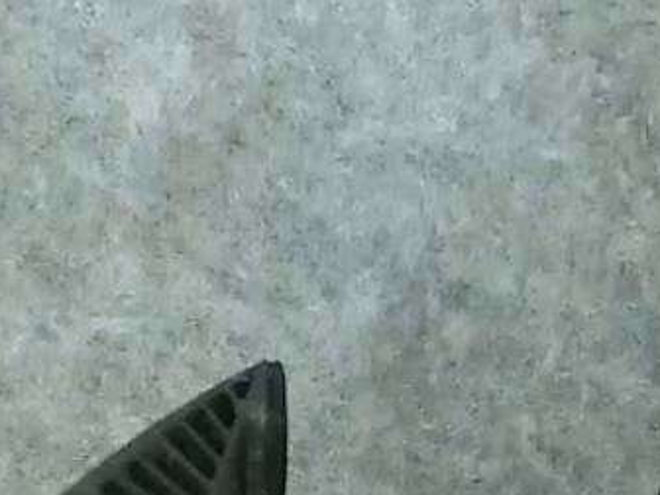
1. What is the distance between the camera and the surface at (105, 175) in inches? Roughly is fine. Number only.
8
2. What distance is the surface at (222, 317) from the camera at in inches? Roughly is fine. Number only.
8
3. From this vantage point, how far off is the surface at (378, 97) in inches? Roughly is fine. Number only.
8
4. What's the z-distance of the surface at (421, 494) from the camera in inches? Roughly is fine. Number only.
8
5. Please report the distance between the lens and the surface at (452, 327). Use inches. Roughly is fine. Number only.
8
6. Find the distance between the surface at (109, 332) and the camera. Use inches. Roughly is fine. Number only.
7
